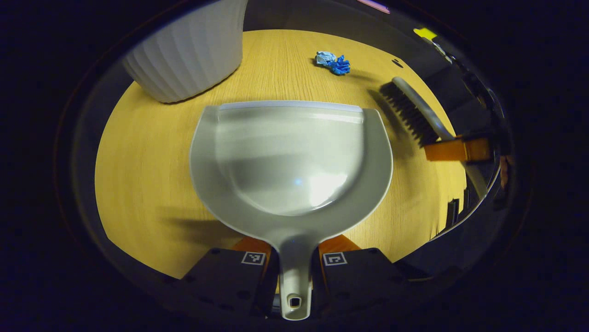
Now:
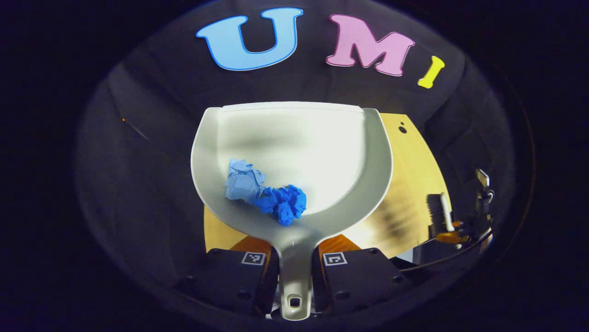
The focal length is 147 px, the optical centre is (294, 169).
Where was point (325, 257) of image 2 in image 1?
on the gripper
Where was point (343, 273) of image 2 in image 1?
on the gripper
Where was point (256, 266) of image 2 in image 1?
on the gripper
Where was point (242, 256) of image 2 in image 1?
on the gripper
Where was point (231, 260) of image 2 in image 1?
on the gripper
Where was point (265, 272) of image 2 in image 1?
on the gripper
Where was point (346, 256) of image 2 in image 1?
on the gripper
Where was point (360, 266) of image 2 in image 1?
on the gripper
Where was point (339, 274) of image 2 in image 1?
on the gripper
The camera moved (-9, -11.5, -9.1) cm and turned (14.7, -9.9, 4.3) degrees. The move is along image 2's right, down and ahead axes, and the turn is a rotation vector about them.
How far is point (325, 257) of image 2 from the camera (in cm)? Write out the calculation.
Same point in image 1: it moves with the camera, so can't triangulate
Depth by eye ≈ 7.0 cm
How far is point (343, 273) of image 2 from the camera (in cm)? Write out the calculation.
Same point in image 1: it moves with the camera, so can't triangulate
Depth by eye ≈ 5.3 cm
